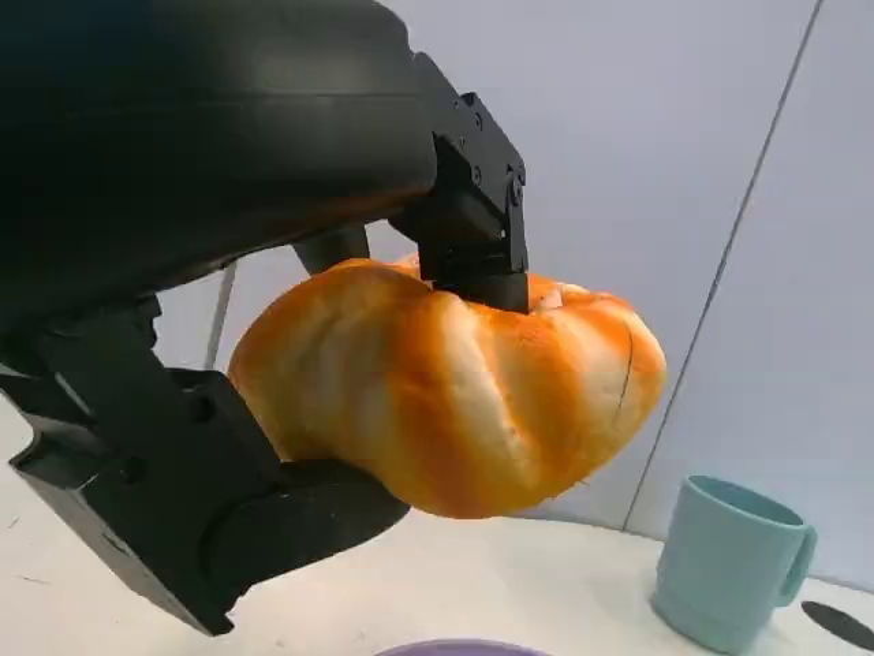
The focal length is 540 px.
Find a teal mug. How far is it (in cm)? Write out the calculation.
Location: (724, 581)
Opposite edges: (664, 548), (798, 592)
Size in pixels = sqrt((798 - 664)**2 + (592 - 548)**2) = 141 px
True size ~ 9.6 cm
Distance = focal length * true size / size in pixels = 540 * 9.6 / 141 = 36.8 cm
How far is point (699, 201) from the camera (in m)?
0.445
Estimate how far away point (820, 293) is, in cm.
46.3
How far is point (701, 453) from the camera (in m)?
0.497
